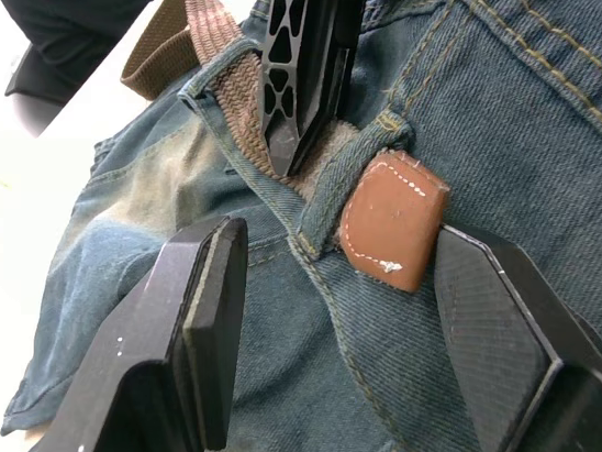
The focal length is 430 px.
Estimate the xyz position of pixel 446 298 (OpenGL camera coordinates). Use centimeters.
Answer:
(3.5, -1.7, -10.4)

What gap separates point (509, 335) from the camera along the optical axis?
0.07 m

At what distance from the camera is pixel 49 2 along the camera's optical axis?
767mm

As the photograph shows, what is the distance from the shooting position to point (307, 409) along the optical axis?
0.457 ft

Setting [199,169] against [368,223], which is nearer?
[368,223]

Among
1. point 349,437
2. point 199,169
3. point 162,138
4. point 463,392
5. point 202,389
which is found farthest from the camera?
point 162,138

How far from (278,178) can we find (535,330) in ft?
0.41

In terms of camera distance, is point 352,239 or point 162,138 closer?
point 352,239

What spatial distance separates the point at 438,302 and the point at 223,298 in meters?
0.06

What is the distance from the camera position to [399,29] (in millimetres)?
160

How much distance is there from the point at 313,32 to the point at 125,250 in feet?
0.48

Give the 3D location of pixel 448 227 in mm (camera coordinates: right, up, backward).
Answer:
(37, 0, -109)

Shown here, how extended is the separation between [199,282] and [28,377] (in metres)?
0.28

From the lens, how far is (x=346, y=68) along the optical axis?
0.16 meters

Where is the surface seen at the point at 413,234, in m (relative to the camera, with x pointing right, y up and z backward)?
(0.026, -0.002, -0.099)

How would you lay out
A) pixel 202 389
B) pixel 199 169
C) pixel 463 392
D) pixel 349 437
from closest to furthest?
pixel 202 389, pixel 463 392, pixel 349 437, pixel 199 169

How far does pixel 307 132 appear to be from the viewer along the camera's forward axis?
152mm

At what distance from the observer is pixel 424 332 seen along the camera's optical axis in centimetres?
10.1

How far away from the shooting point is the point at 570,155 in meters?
0.09

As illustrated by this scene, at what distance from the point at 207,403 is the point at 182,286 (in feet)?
0.06

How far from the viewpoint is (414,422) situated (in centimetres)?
10.1

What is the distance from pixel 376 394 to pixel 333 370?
0.03m

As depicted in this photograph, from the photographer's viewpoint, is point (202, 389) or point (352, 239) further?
point (352, 239)
